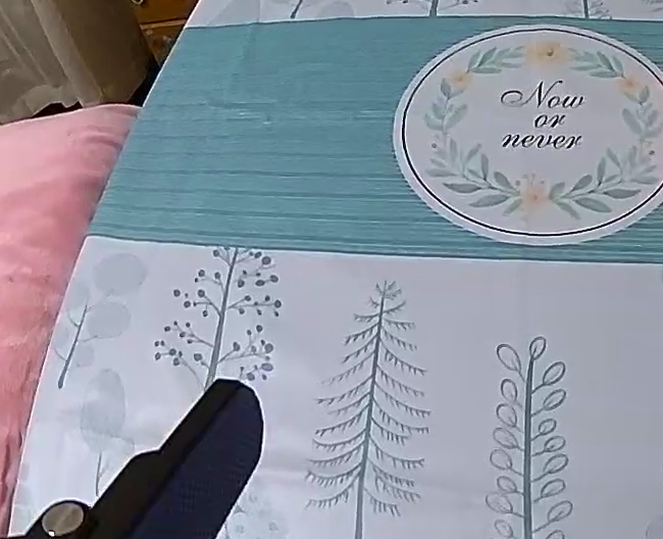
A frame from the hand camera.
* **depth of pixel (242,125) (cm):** 47.0
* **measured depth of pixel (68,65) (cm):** 133.0
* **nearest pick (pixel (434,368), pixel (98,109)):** pixel (434,368)
